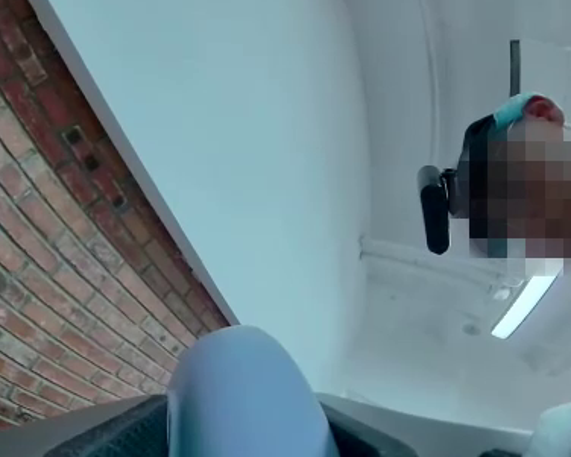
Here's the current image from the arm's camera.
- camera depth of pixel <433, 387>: 278.3 cm
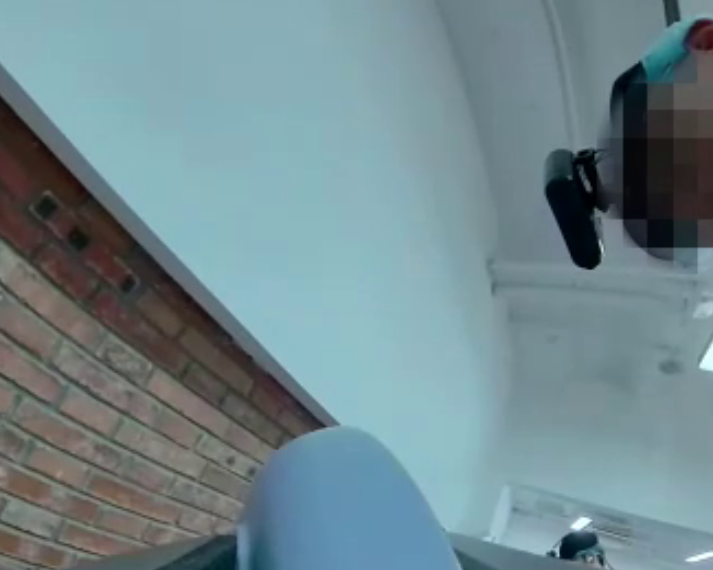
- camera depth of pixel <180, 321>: 66.1 cm
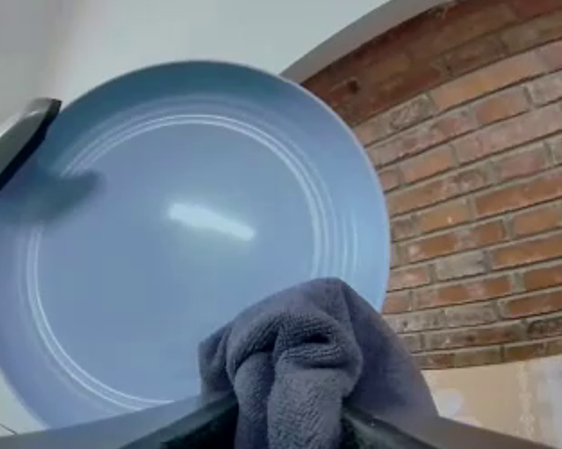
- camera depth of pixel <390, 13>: 45.8 cm
